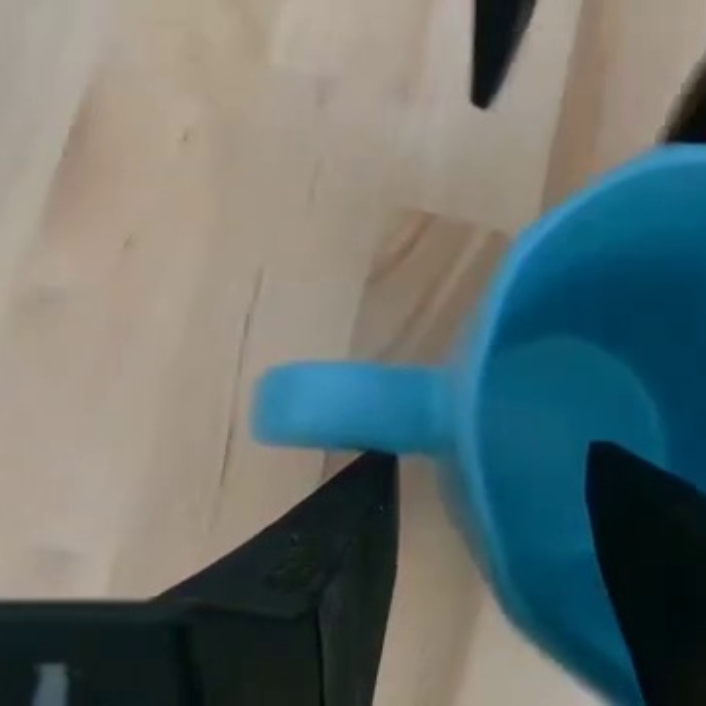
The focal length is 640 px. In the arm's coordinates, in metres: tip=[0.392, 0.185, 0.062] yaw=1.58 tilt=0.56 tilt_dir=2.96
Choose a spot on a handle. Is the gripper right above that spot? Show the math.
Handle: at (338, 408)
Going straight down, the gripper lands at: (448, 471)
Offset right in the picture ~ -0.027 m
Offset up in the picture ~ 0.008 m
Picture right, in the arm's axes = (cos(yaw), sin(yaw)) = (cos(1.58), sin(1.58)) = (-0.009, 1.000)
Picture up, in the arm's axes = (-sin(yaw), cos(yaw)) = (-1.000, -0.009)
Move = offset right * picture right + offset up * picture up = -0.027 * (-0.009, 1.000) + 0.008 * (-1.000, -0.009) = (-0.008, -0.027) m
New position = tip + move = (0.392, 0.185) + (-0.008, -0.027) = (0.384, 0.158) m
Distance to move = sqrt((-0.008)**2 + (-0.027)**2) = 0.028 m
Lined up (within 0.02 m)? 0.028 >= 0.02, so no
